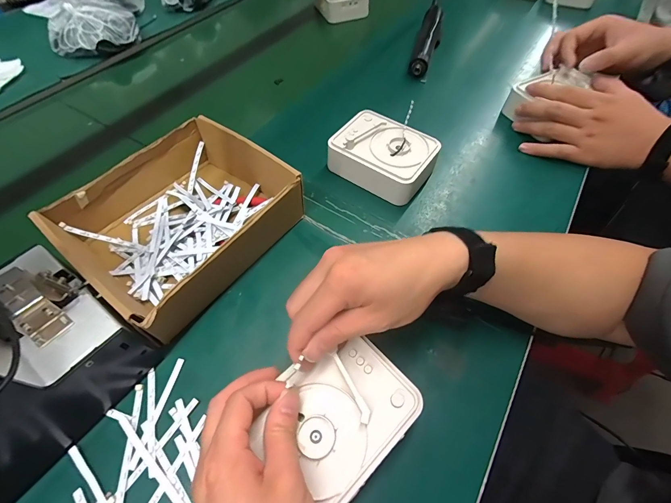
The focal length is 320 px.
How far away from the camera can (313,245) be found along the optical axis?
0.380 m

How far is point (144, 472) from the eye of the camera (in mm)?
259

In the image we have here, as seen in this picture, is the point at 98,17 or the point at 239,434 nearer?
the point at 239,434

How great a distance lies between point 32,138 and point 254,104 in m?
0.724

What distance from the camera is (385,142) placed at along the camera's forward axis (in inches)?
16.41

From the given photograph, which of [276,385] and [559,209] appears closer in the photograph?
[276,385]

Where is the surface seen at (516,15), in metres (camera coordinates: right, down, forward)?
(0.437, -0.570, 0.779)

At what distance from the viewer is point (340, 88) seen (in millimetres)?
1021

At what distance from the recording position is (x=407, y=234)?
0.396 m

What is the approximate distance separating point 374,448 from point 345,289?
12.2cm

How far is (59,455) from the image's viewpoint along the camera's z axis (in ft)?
0.862

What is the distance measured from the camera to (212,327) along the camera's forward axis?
0.327 metres

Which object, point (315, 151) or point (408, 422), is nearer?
point (408, 422)

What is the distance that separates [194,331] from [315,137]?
40.44 inches

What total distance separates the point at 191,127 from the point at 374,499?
442mm

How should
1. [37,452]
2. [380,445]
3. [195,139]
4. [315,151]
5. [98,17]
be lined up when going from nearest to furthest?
1. [380,445]
2. [37,452]
3. [195,139]
4. [98,17]
5. [315,151]

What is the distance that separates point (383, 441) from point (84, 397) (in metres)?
0.262

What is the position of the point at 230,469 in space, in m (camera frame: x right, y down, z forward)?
(-0.061, 0.127, 0.188)

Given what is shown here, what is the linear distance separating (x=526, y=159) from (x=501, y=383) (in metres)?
0.328

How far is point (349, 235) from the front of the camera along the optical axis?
39.0 centimetres

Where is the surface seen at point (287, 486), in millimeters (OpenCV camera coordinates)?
(-29, 140, 192)

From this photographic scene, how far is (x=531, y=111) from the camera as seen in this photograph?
471mm

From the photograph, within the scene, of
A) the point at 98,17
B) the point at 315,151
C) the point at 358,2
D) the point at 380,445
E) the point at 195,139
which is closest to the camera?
the point at 380,445
